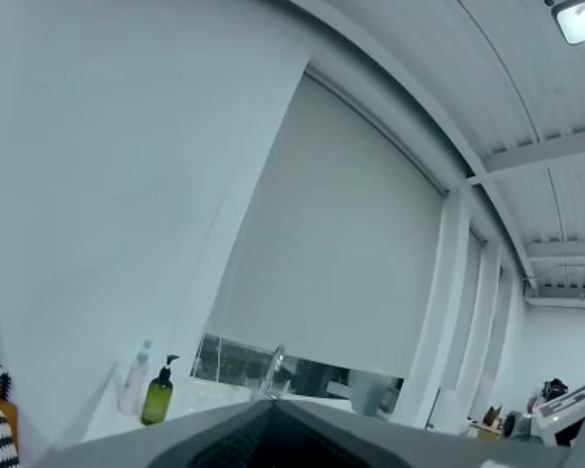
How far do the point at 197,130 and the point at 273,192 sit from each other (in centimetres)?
43.6

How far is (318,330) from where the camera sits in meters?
1.105

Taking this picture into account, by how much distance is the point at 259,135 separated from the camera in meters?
0.942

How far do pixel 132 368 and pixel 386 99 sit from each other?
1.883 meters

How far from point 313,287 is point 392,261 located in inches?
25.76

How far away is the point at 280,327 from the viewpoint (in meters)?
1.010

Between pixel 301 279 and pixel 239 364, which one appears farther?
pixel 301 279

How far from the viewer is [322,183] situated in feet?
4.186

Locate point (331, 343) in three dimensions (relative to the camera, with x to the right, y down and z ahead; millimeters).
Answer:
(218, 567, 1137)

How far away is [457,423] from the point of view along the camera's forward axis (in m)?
1.650

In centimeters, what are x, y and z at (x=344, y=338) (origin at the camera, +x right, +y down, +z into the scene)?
(29.5, 56.3, 118.4)

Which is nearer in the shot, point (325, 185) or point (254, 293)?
point (254, 293)

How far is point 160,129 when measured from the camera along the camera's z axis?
2.462ft

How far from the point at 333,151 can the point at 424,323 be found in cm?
140.5

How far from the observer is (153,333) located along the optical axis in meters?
0.616

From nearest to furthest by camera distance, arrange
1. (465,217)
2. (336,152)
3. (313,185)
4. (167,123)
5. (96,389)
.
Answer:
1. (96,389)
2. (167,123)
3. (313,185)
4. (336,152)
5. (465,217)

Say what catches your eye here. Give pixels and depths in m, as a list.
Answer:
- soap bottle (157, 395): 0.395 m

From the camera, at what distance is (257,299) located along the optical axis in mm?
982
